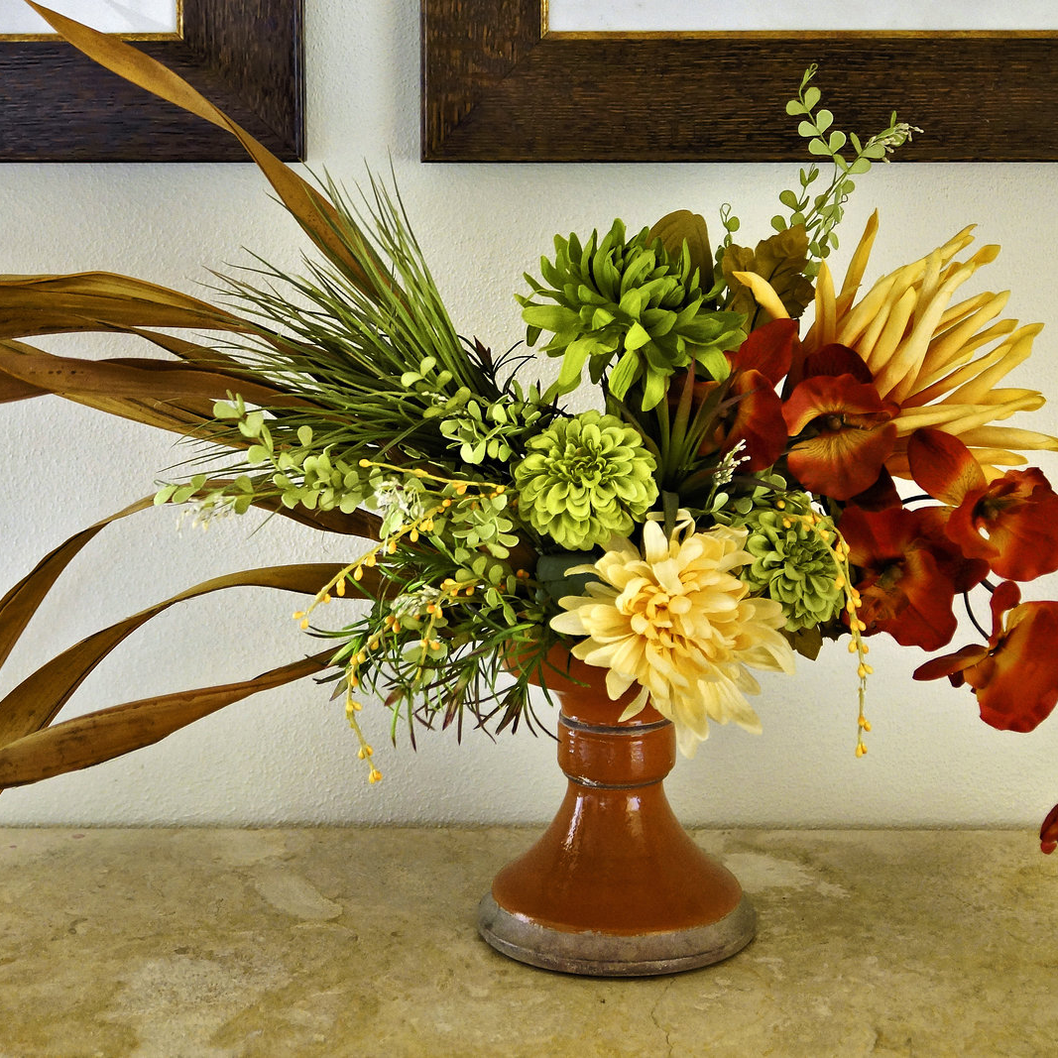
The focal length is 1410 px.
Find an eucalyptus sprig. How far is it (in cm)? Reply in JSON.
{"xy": [842, 169], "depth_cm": 87.3}
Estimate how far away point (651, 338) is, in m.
0.789
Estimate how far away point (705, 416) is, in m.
0.806
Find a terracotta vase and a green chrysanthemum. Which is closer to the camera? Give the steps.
Terracotta vase: pixel (615, 856), depth ≈ 90.3 cm
Green chrysanthemum: pixel (630, 312), depth ≈ 77.5 cm
Compare the depths: 77.5 < 90.3
Closer: green chrysanthemum
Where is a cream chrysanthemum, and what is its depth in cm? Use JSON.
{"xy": [678, 629], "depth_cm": 73.7}
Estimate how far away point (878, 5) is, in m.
1.108
